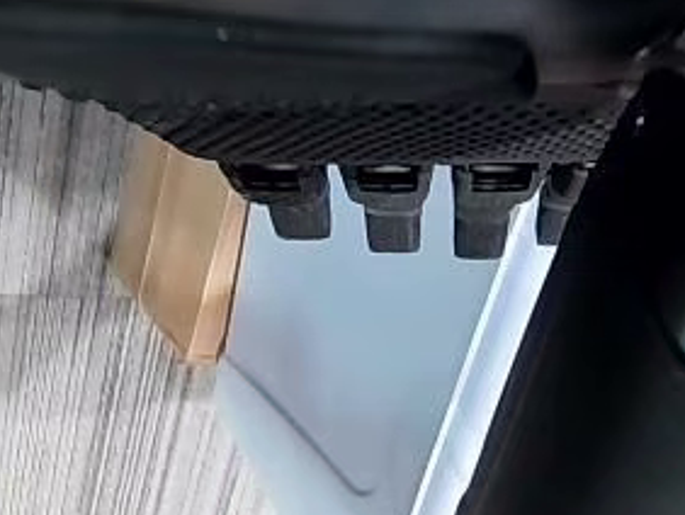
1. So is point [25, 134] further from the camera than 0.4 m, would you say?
yep
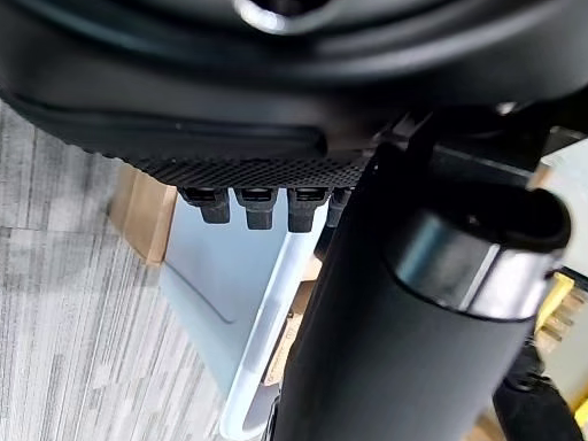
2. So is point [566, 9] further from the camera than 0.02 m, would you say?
yep
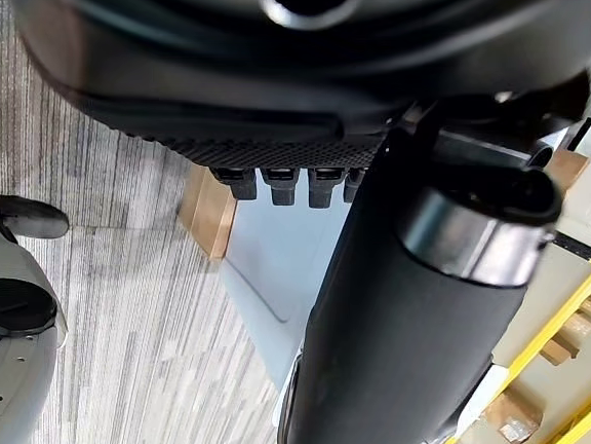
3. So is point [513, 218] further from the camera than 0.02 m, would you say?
yep
